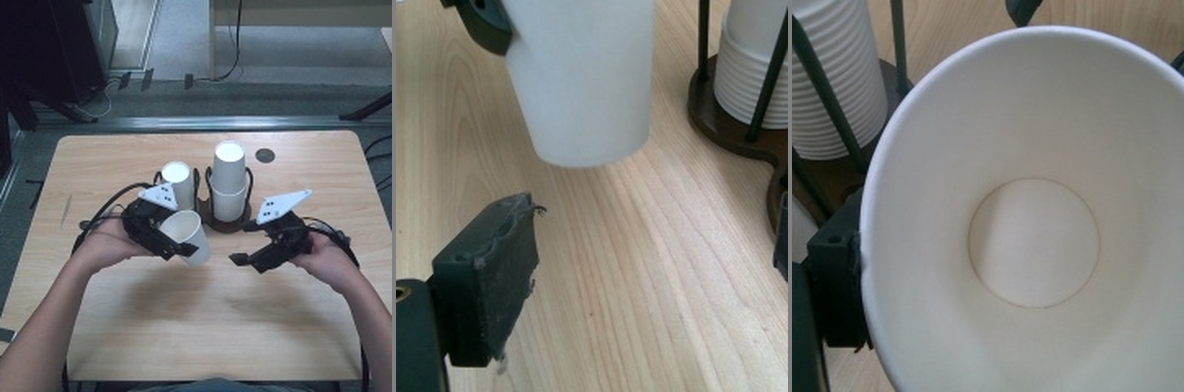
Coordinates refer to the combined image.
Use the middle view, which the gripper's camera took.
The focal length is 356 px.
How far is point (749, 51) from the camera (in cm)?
19.5
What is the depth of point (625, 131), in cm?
14.2
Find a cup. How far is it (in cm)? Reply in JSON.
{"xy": [579, 74], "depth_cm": 12.0}
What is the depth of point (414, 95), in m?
0.300
